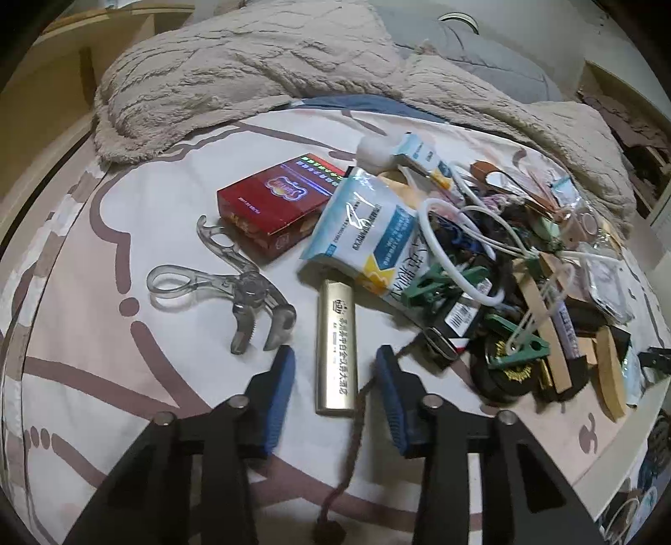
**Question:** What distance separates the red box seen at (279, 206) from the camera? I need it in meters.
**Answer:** About 0.145 m

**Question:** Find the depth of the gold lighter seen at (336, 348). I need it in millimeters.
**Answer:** About 119 mm

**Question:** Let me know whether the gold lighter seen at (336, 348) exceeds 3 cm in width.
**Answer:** No

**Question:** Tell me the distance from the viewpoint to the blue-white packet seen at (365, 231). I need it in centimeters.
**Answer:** About 13.9 cm

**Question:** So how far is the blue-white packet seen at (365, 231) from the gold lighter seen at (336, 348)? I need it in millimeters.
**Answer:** About 65 mm

